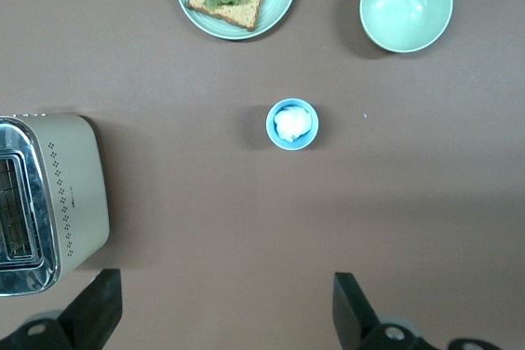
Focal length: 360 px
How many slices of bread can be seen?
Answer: There is one slice of bread in view.
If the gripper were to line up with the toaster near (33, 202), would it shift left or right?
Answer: left
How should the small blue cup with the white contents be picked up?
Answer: Grip it gently by its sides and keep it upright so the white contents don't spill.
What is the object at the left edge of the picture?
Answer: A cream and chrome toaster
